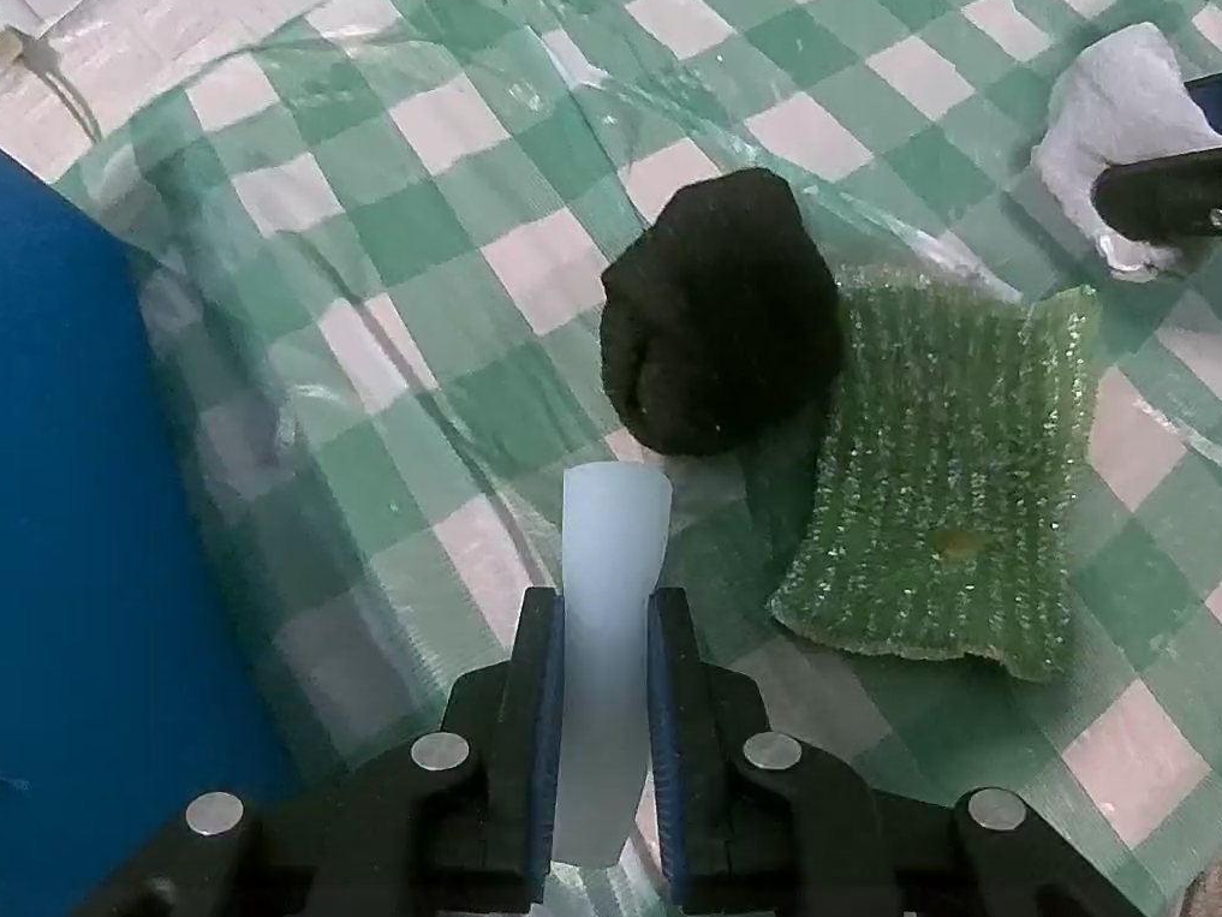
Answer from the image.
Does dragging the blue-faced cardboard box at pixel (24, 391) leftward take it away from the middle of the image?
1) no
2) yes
2) yes
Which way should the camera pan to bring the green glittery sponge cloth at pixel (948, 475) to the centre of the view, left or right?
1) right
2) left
1) right
